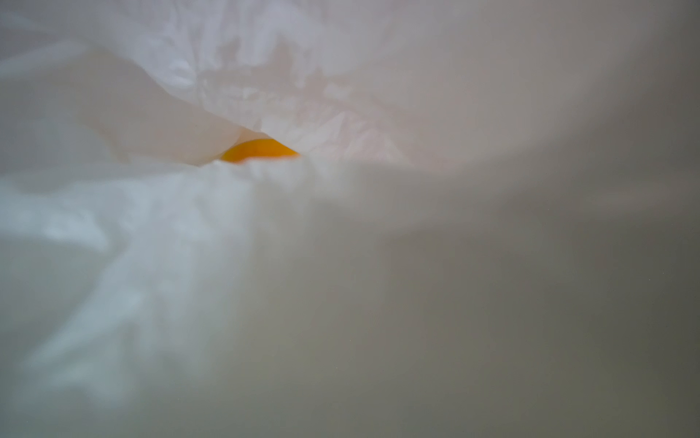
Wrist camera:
Prompt: What's the depth of the spot at [396, 421] in this frame? Tell me briefly.
Response: The spot at [396, 421] sits 12.2 centimetres from the camera.

Prompt: camera to the spot at [252, 416] distance pls
Tell me briefly.
Response: The range from the camera to the spot at [252, 416] is 12.8 centimetres.

Prompt: From the camera, how far is the spot at [432, 390]? Tell me briefly.
Response: Measured from the camera, the spot at [432, 390] is 12.9 centimetres away.

